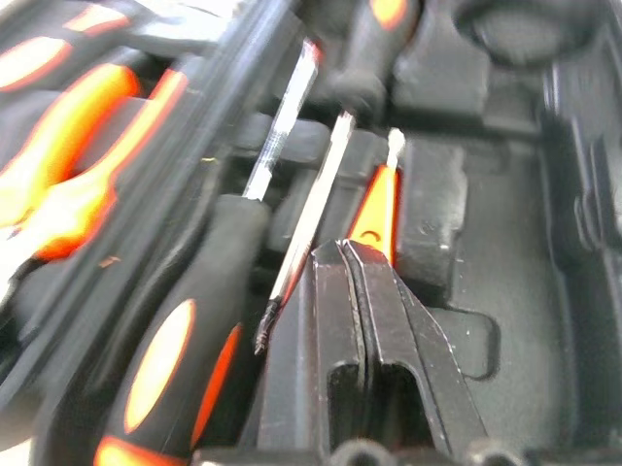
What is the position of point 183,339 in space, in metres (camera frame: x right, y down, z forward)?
(-0.029, 0.024, 0.088)

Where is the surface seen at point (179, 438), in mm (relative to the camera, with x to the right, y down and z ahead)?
(-29, 44, 84)

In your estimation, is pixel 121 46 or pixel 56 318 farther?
pixel 121 46

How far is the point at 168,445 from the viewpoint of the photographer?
3.22 inches

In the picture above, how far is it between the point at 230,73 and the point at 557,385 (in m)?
0.151

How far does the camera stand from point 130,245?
0.110 metres

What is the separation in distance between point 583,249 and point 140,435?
0.410 ft

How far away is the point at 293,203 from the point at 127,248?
0.057 metres

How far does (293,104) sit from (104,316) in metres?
0.099

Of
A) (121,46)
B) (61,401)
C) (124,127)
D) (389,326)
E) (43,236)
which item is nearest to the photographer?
(389,326)

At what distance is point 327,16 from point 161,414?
17.9 centimetres

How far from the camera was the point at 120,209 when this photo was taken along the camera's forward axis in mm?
118

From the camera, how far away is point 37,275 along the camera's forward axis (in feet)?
0.364

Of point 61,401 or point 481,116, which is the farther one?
point 481,116

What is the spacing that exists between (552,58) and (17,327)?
20.8 centimetres

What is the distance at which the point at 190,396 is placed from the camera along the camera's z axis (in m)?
0.087

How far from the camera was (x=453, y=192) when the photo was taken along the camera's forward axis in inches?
4.70

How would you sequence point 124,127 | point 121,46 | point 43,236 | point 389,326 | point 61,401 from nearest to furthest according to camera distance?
point 389,326 < point 61,401 < point 43,236 < point 124,127 < point 121,46

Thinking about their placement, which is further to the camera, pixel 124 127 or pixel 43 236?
pixel 124 127

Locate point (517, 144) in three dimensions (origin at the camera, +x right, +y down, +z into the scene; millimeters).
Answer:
(76, -34, 142)

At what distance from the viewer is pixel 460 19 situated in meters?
0.165

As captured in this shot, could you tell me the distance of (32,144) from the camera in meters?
0.133

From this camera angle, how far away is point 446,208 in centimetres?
11.6
